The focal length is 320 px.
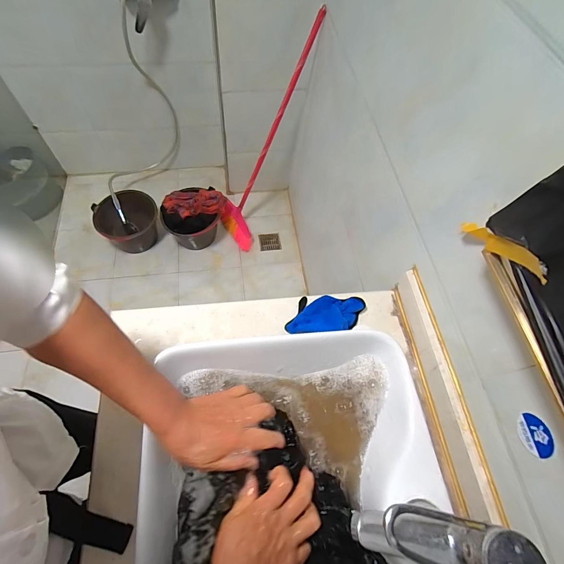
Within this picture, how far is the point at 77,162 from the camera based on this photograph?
5.185 feet

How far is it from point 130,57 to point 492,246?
1.531 meters

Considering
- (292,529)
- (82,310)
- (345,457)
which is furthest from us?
(345,457)

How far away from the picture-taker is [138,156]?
64.41 inches

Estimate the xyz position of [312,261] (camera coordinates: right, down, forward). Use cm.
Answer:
(13.7, -9.9, 150.9)

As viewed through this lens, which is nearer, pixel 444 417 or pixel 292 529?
pixel 292 529

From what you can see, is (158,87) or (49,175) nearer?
(158,87)

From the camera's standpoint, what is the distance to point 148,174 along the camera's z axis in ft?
5.574

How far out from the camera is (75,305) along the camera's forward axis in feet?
1.050

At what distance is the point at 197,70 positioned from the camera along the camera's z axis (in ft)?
4.535

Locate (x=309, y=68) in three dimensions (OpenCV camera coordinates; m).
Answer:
(0.094, -0.786, 1.157)

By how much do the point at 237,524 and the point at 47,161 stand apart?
185.0cm

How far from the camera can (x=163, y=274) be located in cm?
147.9

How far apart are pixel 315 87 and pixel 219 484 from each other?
1249mm

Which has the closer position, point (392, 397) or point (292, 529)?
point (292, 529)

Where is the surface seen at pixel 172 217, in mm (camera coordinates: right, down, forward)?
(-500, -292, 1395)

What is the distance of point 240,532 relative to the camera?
0.360 m

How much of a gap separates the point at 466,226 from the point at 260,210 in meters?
1.314

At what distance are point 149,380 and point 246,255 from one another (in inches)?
47.16

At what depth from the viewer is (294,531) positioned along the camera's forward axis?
1.253 feet

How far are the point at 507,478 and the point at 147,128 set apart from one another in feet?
5.956

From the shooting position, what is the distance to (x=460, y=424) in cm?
51.1

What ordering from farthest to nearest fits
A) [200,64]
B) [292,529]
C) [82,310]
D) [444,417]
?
1. [200,64]
2. [444,417]
3. [292,529]
4. [82,310]
